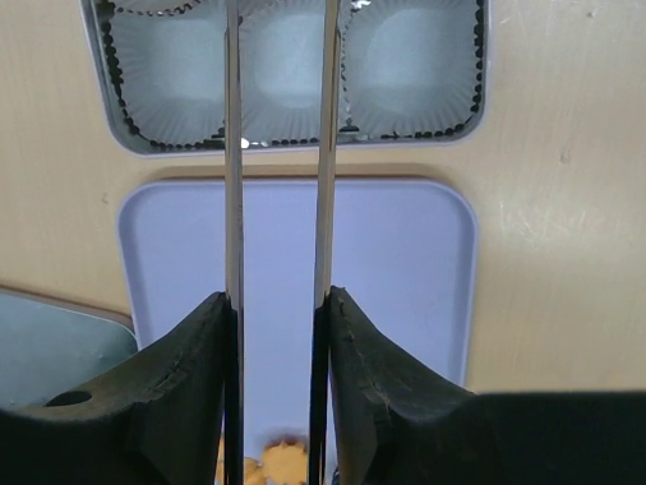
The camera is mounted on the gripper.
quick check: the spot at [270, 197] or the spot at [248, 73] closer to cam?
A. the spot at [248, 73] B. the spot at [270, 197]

A

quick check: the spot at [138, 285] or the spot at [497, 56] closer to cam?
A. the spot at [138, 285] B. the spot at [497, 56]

B

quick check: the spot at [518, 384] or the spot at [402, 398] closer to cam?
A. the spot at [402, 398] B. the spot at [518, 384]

A

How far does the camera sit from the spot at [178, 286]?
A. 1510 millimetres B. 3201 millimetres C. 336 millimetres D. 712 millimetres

C

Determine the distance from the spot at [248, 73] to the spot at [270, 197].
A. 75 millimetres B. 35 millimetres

A

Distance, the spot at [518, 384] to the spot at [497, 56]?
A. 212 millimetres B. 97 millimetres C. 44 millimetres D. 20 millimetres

A

